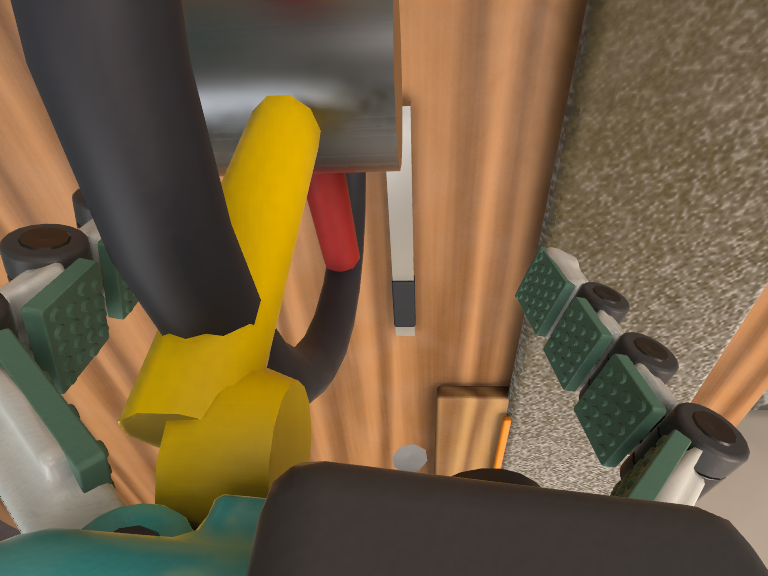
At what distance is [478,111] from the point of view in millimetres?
271

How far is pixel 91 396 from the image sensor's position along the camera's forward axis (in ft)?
1.631

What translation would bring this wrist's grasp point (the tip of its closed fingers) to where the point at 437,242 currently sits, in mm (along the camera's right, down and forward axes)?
(46, -18, 186)

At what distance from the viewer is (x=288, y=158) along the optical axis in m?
0.091

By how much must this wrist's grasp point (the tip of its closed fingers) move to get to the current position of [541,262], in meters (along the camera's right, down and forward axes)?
(0.059, 0.008, 0.000)

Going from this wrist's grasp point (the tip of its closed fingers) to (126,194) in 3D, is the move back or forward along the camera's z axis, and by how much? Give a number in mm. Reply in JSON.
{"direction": "back", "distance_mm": 101}

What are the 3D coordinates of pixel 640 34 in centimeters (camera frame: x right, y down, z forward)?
(13.0, -12.9, 21.8)

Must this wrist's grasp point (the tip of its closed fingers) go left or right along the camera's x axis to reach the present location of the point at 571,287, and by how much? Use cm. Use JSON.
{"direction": "right", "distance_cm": 6.3}

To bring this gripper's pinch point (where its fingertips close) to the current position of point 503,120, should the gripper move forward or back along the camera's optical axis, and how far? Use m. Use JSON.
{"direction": "forward", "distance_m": 0.125}

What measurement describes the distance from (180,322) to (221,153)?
2.85 inches

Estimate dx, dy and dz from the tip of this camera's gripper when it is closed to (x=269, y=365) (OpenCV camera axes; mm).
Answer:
(-16, 31, -72)

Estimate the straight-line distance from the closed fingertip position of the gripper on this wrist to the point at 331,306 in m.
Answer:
0.031

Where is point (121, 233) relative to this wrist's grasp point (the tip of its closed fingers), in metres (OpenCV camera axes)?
(-0.026, 0.011, -0.099)

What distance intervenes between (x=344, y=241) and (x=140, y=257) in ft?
0.388

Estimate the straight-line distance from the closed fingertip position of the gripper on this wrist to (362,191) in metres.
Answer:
0.062

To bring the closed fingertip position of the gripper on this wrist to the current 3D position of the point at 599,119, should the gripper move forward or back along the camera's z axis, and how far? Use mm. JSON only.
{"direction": "forward", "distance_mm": 97}

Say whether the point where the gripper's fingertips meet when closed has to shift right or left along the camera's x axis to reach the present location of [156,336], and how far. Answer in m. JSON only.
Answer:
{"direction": "left", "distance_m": 0.030}

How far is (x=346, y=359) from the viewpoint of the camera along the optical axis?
42.9 centimetres

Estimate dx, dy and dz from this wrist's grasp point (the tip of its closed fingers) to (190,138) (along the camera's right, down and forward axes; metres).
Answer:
(-0.017, 0.000, -0.100)

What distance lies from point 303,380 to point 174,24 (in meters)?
0.070
